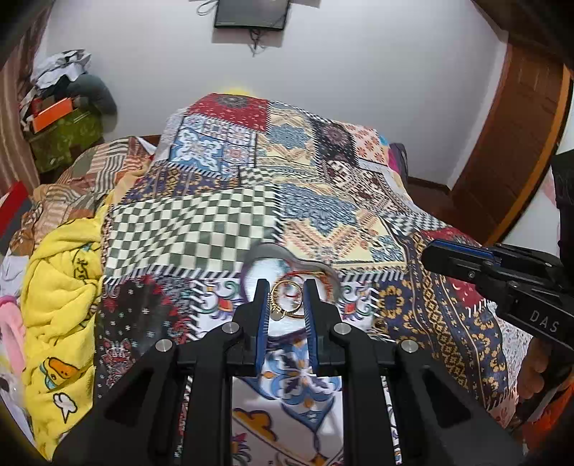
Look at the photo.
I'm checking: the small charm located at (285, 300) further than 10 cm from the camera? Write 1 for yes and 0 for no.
1
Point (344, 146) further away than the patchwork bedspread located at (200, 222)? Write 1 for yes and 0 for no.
1
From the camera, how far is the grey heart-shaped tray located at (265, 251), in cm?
approx. 22.3 cm
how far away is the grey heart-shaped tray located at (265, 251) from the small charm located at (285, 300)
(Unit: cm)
approx. 5.5 cm
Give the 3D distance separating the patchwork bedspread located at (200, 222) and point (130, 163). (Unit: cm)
approx. 68.1 cm
